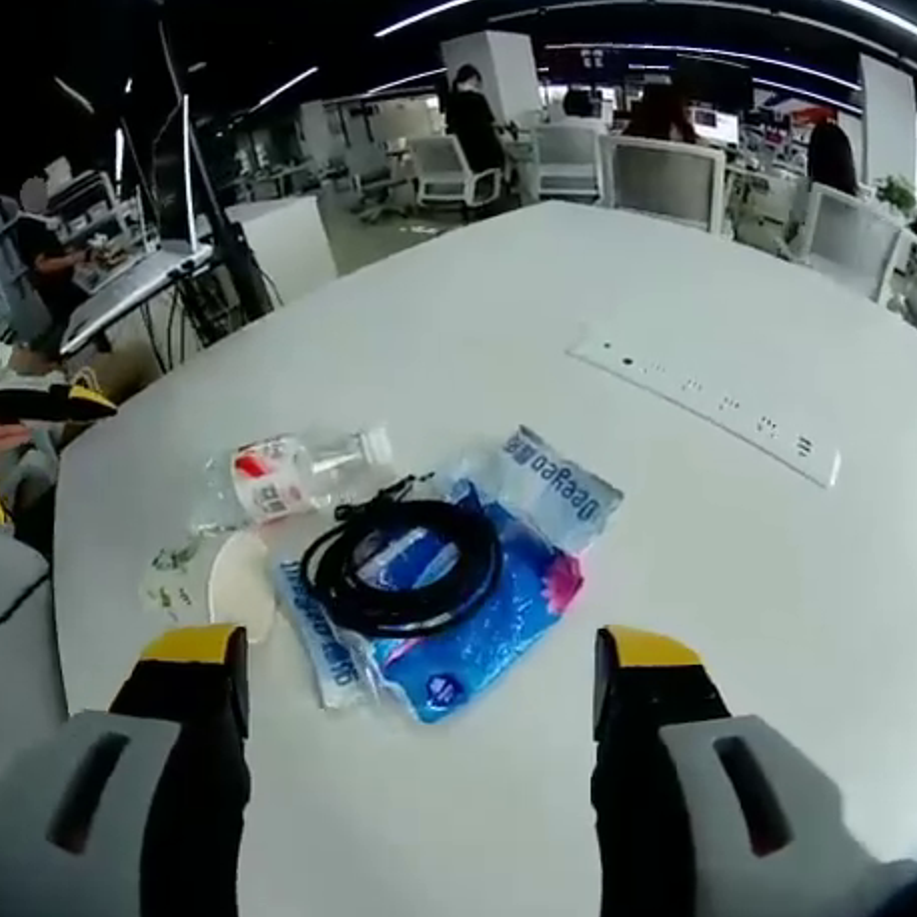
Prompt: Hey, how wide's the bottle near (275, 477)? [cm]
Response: 5.7 cm

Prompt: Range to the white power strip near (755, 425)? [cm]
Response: 28.2 cm

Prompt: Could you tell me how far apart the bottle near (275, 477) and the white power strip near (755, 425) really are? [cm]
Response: 39.9 cm

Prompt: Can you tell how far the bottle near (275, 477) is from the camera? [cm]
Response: 28.3 cm

